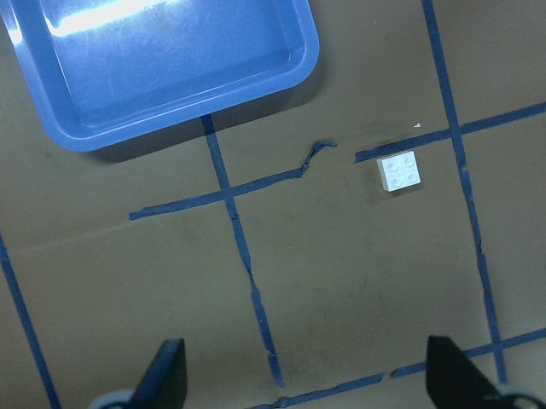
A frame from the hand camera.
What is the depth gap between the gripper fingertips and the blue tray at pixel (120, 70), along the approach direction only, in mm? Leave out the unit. 246
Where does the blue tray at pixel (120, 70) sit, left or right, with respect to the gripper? left
